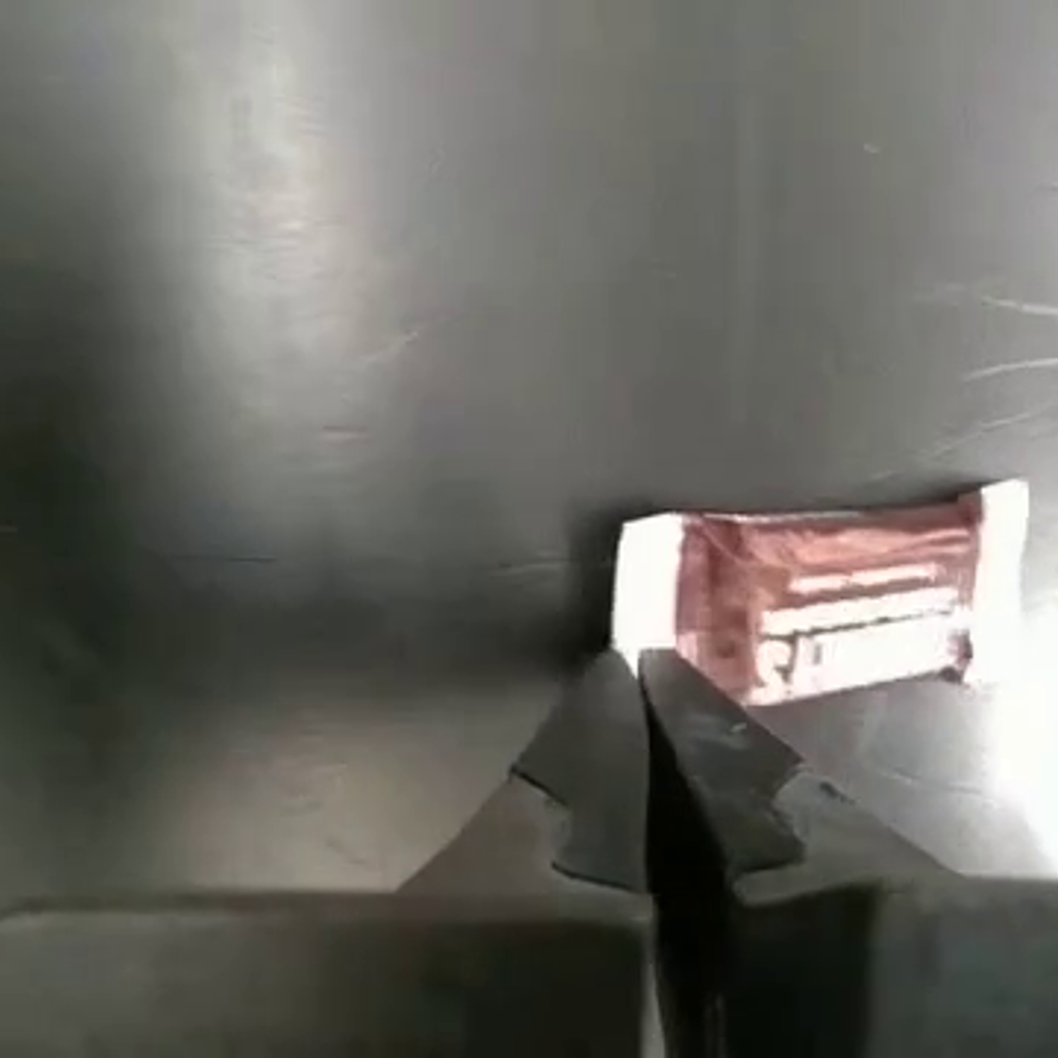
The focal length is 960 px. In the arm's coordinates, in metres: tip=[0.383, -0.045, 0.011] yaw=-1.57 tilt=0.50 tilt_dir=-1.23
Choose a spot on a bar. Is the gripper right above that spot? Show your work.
Bar: pixel (645, 601)
Where the gripper would land: (561, 661)
Gap right in the picture ≈ 0.006 m
Gap up in the picture ≈ 0.010 m
Picture right, in the arm's axes = (cos(yaw), sin(yaw)) = (cos(-1.57), sin(-1.57)) = (0.001, -1.000)
Picture up, in the arm's axes = (-sin(yaw), cos(yaw)) = (1.000, 0.001)
Move = gap right * picture right + gap up * picture up = 0.006 * (0.001, -1.000) + 0.010 * (1.000, 0.001) = (0.010, -0.006) m
New position = tip + move = (0.383, -0.045) + (0.010, -0.006) = (0.393, -0.051) m
Distance to move = sqrt(0.010^2 + (-0.006)^2) = 0.012 m
Lined up (within 0.02 m)? 0.012 < 0.02, so yes
